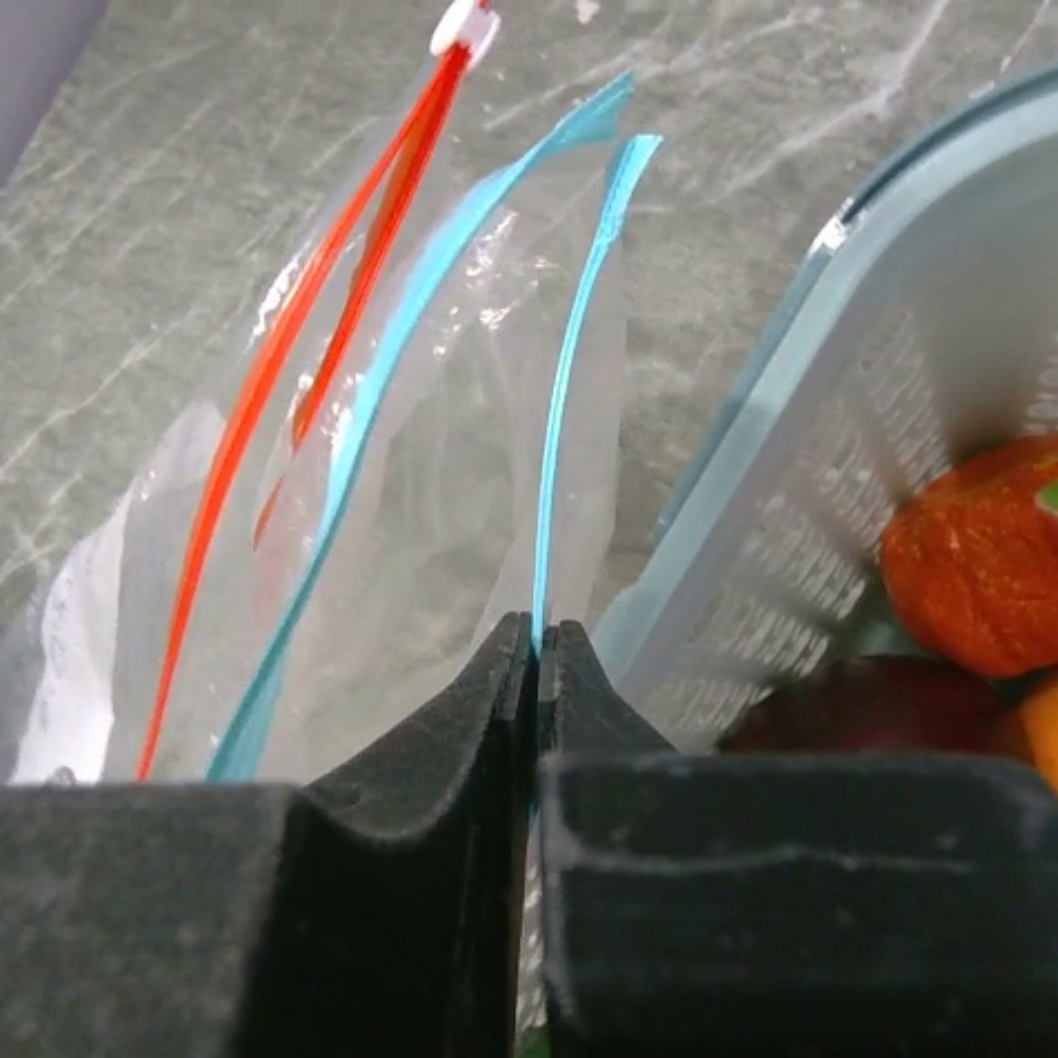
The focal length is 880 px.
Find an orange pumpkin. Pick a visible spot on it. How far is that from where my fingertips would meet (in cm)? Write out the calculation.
Where the fingertips would meet: pixel (558, 626), depth ≈ 14.9 cm
Orange pumpkin: pixel (983, 590), depth ≈ 22.2 cm
Forward = object depth - fingertip depth = 22.2 - 14.9 = 7.3 cm
Right of the fingertips ≈ 10.7 cm
Down from the fingertips ≈ -0.1 cm
Straight-line distance = √(forward² + right² + down²) = √(7.3² + 10.7² + (-0.1)²) = 13.0 cm
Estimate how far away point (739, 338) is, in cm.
34.1
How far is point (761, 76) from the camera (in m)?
0.36
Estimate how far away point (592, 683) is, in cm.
10.8
